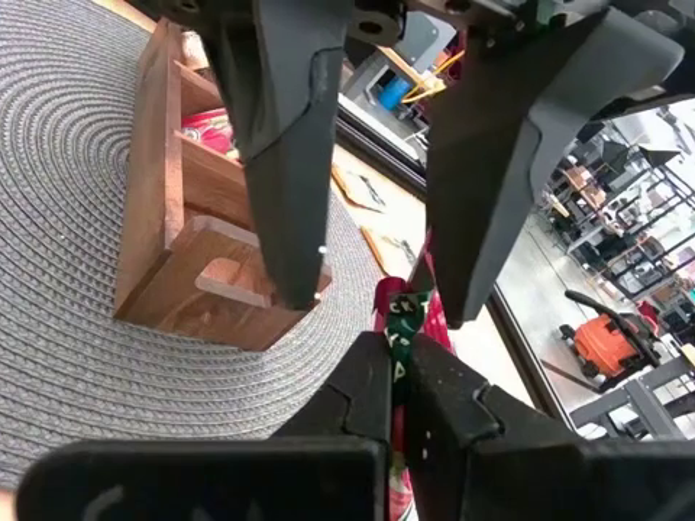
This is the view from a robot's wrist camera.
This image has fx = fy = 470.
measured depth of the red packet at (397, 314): 4 inches
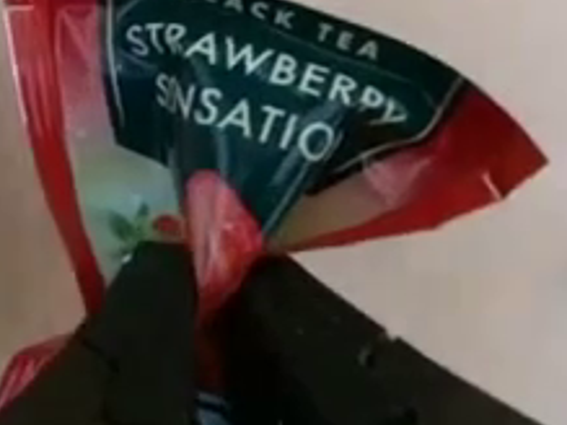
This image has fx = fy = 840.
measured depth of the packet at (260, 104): 4 inches
